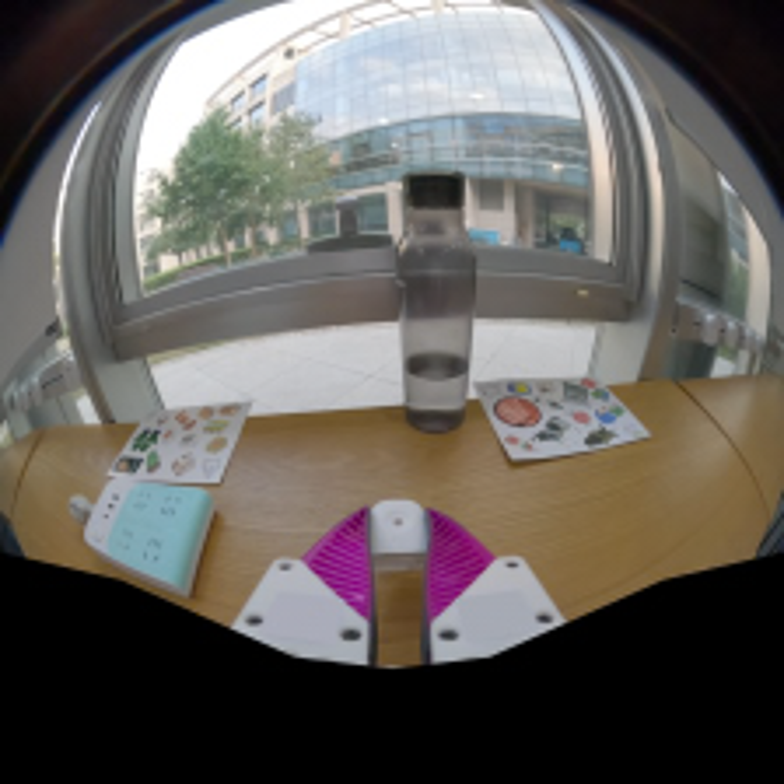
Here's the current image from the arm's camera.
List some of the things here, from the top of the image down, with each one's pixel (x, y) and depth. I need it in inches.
1. green tree: [225, 180]; 12.3 in
2. grey plastic water bottle: [435, 253]; 9.2 in
3. sticker sheet: [544, 418]; 12.8 in
4. sticker sheet: [190, 442]; 12.4 in

